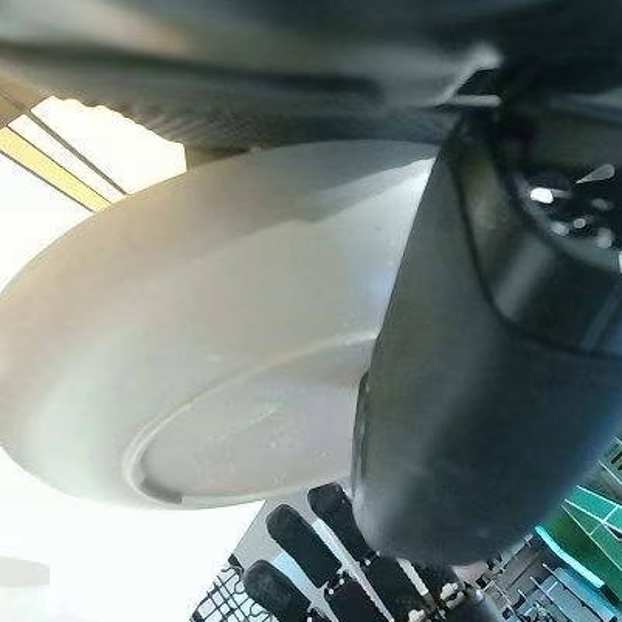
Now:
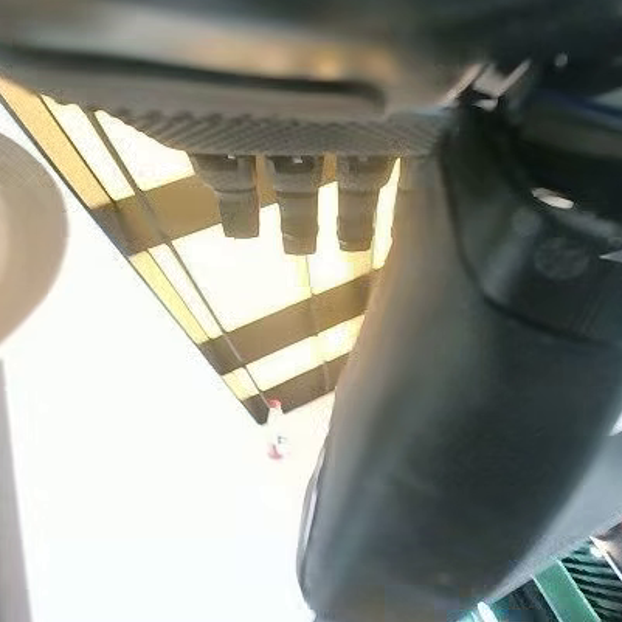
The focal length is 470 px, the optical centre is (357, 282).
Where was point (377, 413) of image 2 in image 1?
on the gripper
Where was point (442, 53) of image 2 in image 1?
on the gripper
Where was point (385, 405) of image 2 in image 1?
on the gripper
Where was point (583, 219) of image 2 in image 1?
on the gripper
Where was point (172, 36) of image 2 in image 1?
on the gripper
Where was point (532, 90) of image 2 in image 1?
on the gripper
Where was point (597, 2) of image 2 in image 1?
on the gripper
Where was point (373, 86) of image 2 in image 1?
on the gripper
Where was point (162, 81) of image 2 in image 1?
on the gripper
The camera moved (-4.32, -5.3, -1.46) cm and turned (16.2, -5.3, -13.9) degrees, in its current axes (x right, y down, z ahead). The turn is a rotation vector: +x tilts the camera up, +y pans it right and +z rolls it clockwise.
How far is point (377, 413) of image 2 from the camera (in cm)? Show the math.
Same point in image 1: it moves with the camera, so can't triangulate
Depth ≈ 7.4 cm
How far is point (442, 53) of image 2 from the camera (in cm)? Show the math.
Same point in image 1: it moves with the camera, so can't triangulate
Depth ≈ 4.9 cm
